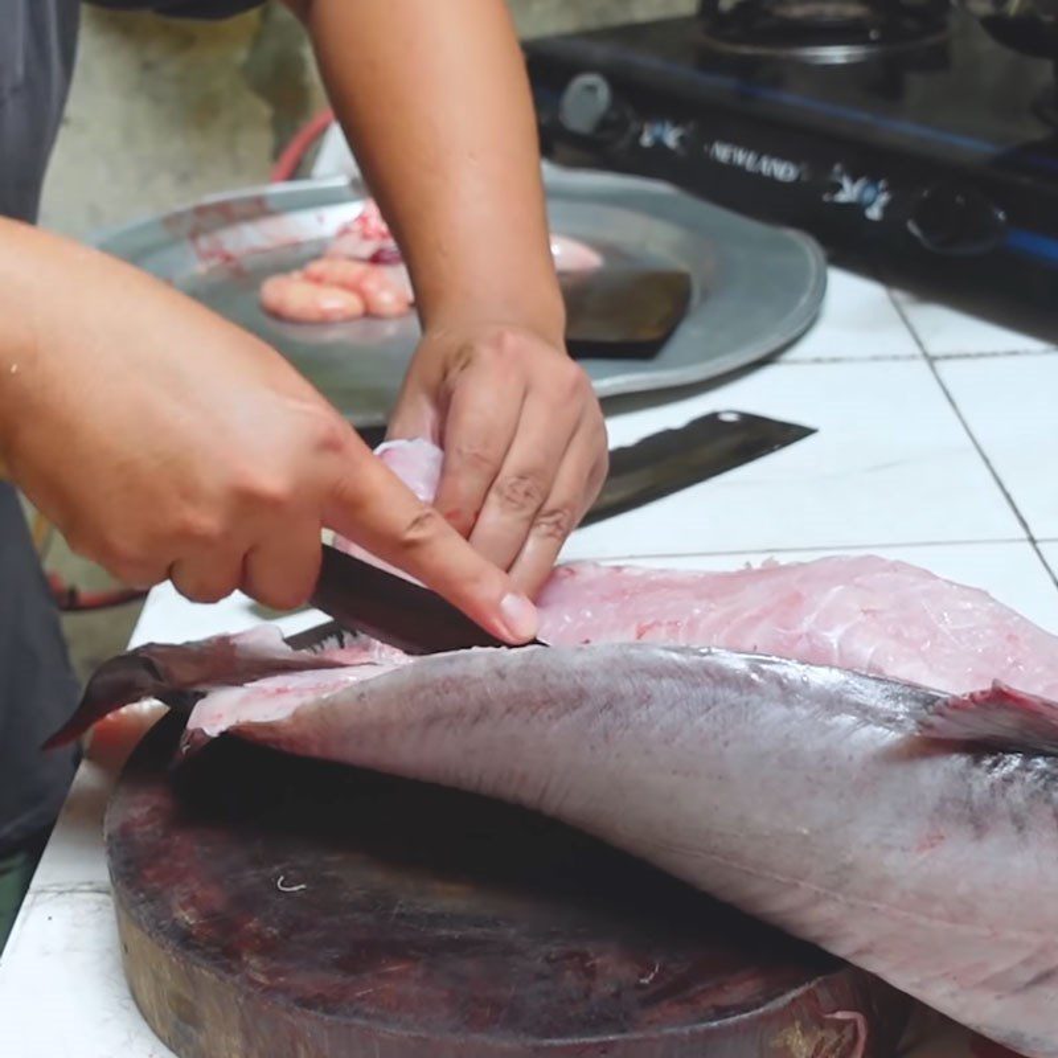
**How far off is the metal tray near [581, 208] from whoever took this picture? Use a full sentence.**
From the viewpoint of this photo, the metal tray near [581, 208] is 152cm away.

